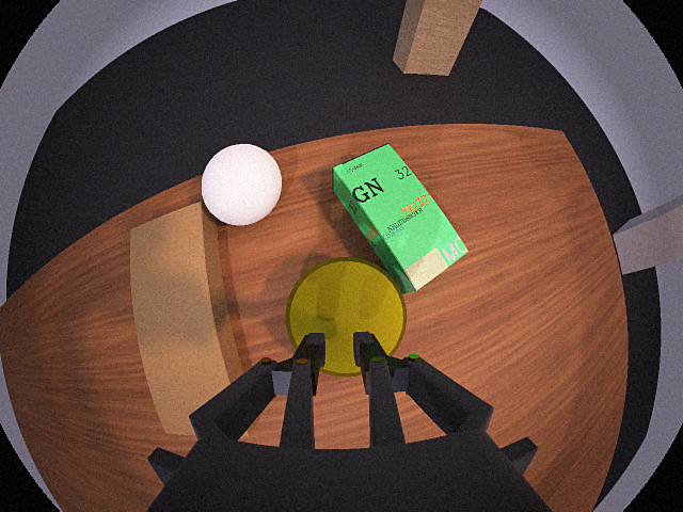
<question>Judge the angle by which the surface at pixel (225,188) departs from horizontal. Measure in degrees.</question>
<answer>around 34 deg</answer>
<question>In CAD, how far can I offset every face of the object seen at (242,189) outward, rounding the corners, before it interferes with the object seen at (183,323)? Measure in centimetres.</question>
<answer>around 0.6cm</answer>
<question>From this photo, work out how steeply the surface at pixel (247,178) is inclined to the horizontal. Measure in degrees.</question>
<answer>around 36 deg</answer>
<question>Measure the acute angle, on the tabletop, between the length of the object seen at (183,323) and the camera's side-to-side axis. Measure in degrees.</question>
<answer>around 76 deg</answer>
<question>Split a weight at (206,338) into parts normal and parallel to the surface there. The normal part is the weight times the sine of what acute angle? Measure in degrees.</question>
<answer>around 90 deg</answer>
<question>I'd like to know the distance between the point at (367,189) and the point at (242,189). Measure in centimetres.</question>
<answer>around 9.1cm</answer>
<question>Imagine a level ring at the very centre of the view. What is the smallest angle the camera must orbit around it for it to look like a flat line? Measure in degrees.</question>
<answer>around 77 deg</answer>
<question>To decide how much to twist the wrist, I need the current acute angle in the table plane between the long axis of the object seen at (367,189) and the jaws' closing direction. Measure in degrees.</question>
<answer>around 59 deg</answer>
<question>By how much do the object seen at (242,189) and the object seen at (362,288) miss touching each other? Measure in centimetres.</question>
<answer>around 5.6cm</answer>
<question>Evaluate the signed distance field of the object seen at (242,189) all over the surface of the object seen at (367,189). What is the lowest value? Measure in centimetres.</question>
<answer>around 4.2cm</answer>
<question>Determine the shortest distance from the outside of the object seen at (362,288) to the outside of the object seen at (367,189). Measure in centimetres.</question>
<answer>around 0.8cm</answer>
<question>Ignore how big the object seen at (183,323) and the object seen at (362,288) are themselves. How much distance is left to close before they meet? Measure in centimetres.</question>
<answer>around 5.4cm</answer>
